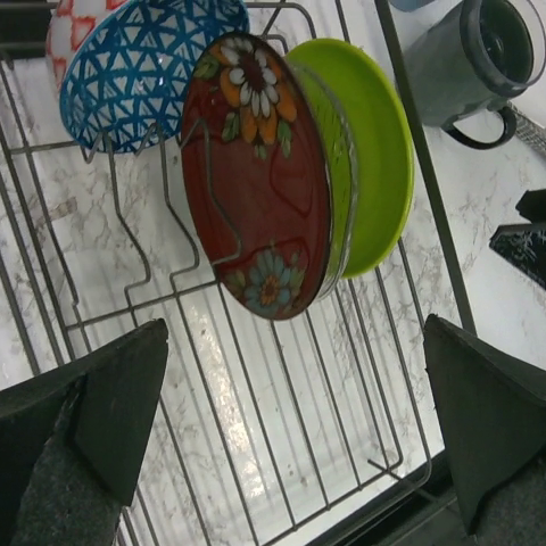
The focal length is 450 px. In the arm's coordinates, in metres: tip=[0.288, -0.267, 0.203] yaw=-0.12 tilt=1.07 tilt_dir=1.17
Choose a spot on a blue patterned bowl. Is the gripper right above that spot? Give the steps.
Blue patterned bowl: at (125, 80)
Going straight down, the gripper lands at: (176, 331)
Offset right in the picture ≈ -0.047 m
Offset up in the picture ≈ 0.155 m
Picture right, in the arm's axes = (cos(yaw), sin(yaw)) = (cos(-0.12), sin(-0.12)) = (0.993, -0.120)
Picture up, in the arm's axes = (-sin(yaw), cos(yaw)) = (0.120, 0.993)
Move = offset right · picture right + offset up · picture up = -0.047 · (0.993, -0.120) + 0.155 · (0.120, 0.993) = (-0.028, 0.160) m
Goal = tip + move = (0.288, -0.267) + (-0.028, 0.160) = (0.260, -0.107) m
Length of the move = √((-0.028)² + 0.160²) = 0.162 m
Lined up (within 0.02 m)? 0.162 ≥ 0.02, so no
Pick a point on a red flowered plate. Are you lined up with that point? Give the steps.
Red flowered plate: at (262, 211)
Going straight down, the gripper lands at: (176, 331)
Offset right in the picture ≈ 0.030 m
Offset up in the picture ≈ 0.071 m
Picture right, in the arm's axes = (cos(yaw), sin(yaw)) = (cos(-0.12), sin(-0.12)) = (0.993, -0.120)
Picture up, in the arm's axes = (-sin(yaw), cos(yaw)) = (0.120, 0.993)
Move = offset right · picture right + offset up · picture up = 0.030 · (0.993, -0.120) + 0.071 · (0.120, 0.993) = (0.038, 0.067) m
Goal = tip + move = (0.288, -0.267) + (0.038, 0.067) = (0.326, -0.200) m
Length of the move = √(0.038² + 0.067²) = 0.077 m
Lined up (within 0.02 m)? 0.077 ≥ 0.02, so no
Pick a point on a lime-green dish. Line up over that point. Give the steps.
Lime-green dish: at (367, 97)
Going straight down, the gripper lands at: (176, 331)
Offset right in the picture ≈ 0.070 m
Offset up in the picture ≈ 0.127 m
Picture right, in the arm's axes = (cos(yaw), sin(yaw)) = (cos(-0.12), sin(-0.12)) = (0.993, -0.120)
Picture up, in the arm's axes = (-sin(yaw), cos(yaw)) = (0.120, 0.993)
Move = offset right · picture right + offset up · picture up = 0.070 · (0.993, -0.120) + 0.127 · (0.120, 0.993) = (0.085, 0.118) m
Goal = tip + move = (0.288, -0.267) + (0.085, 0.118) = (0.373, -0.149) m
Length of the move = √(0.085² + 0.118²) = 0.145 m
Lined up before the move (within 0.02 m)? 0.145 ≥ 0.02, so no
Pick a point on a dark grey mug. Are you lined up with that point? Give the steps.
Dark grey mug: at (481, 56)
Going straight down, the gripper lands at: (176, 331)
Offset right in the picture ≈ 0.199 m
Offset up in the picture ≈ 0.208 m
Picture right, in the arm's axes = (cos(yaw), sin(yaw)) = (cos(-0.12), sin(-0.12)) = (0.993, -0.120)
Picture up, in the arm's axes = (-sin(yaw), cos(yaw)) = (0.120, 0.993)
Move = offset right · picture right + offset up · picture up = 0.199 · (0.993, -0.120) + 0.208 · (0.120, 0.993) = (0.223, 0.183) m
Goal = tip + move = (0.288, -0.267) + (0.223, 0.183) = (0.511, -0.084) m
Length of the move = √(0.223² + 0.183²) = 0.288 m
Lined up (within 0.02 m)? 0.288 ≥ 0.02, so no
